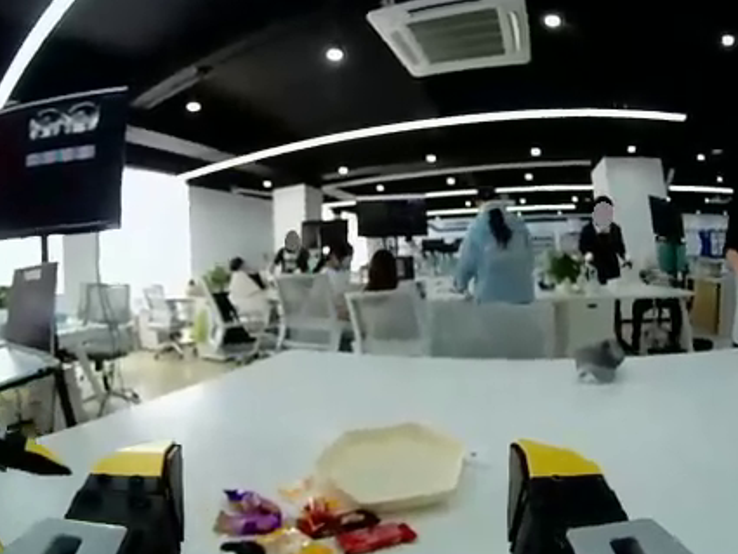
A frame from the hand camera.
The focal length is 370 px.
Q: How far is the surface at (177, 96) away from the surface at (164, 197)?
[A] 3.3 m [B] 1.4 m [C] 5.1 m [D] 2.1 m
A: [D]
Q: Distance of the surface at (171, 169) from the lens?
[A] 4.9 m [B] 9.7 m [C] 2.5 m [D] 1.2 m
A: [A]
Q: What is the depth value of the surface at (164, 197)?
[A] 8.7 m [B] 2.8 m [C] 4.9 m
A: [C]
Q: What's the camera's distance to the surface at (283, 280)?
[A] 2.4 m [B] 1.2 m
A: [A]
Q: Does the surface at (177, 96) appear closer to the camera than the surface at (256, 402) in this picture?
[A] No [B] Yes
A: [A]
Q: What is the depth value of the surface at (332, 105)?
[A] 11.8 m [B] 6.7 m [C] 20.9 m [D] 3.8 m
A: [D]
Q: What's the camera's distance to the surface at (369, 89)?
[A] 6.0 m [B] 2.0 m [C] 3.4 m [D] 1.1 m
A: [C]
